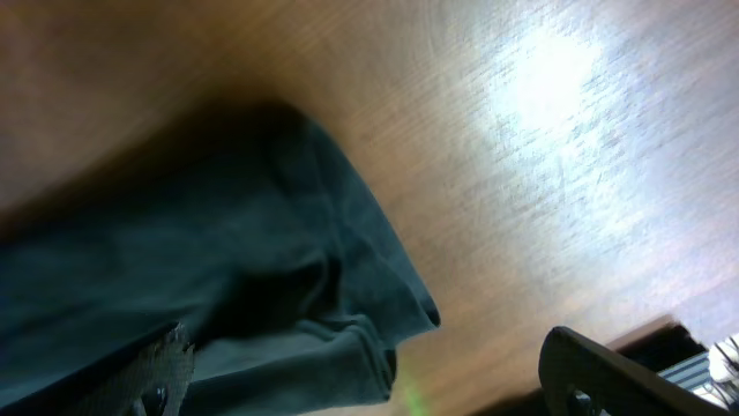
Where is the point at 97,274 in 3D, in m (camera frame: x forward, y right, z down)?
(0.127, -0.092, 0.023)

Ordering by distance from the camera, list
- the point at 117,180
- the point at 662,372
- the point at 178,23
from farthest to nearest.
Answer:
the point at 662,372
the point at 117,180
the point at 178,23

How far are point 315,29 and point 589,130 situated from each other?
0.340ft

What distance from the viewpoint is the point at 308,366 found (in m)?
0.170

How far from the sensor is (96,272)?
0.126 metres

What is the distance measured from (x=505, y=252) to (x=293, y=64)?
0.120 metres

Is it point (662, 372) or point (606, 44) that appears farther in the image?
point (662, 372)

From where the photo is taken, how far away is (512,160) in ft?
0.451

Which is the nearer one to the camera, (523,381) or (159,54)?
(159,54)

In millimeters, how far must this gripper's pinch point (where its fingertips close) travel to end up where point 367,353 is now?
82

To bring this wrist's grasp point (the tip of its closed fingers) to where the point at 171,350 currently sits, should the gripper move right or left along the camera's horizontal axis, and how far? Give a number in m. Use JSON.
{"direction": "left", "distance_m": 0.045}

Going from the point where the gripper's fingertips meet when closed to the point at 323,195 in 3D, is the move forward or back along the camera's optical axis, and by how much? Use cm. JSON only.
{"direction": "forward", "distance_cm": 3.0}

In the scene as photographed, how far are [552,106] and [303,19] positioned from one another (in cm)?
8.7

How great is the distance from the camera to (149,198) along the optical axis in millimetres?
116

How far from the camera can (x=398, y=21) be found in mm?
102

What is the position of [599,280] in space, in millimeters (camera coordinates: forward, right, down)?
(195, 123, 39)

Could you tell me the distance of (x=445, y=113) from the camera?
121 millimetres

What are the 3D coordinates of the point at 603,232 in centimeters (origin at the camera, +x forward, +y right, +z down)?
(17.3, 11.0, 1.2)

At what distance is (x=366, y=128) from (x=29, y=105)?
0.091 metres

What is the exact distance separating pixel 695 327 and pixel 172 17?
1.117 feet

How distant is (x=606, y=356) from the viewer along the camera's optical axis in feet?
0.243

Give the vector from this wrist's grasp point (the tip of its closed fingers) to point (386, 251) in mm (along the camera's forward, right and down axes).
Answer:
(52, 8, -17)

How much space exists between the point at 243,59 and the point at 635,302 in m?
0.242

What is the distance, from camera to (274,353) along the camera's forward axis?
0.521 ft

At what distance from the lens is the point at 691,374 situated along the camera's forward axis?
0.247 m

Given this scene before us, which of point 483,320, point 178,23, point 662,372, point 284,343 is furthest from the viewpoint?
point 662,372

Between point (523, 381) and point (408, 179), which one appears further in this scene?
point (523, 381)
